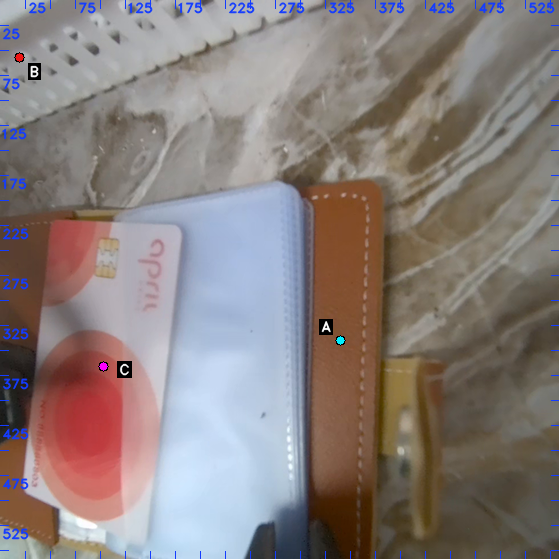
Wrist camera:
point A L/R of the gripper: right
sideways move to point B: left: 7.5 centimeters
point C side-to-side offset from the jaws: left: 5.3 centimeters
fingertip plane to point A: 1.7 centimeters
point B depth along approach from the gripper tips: 6.8 centimeters
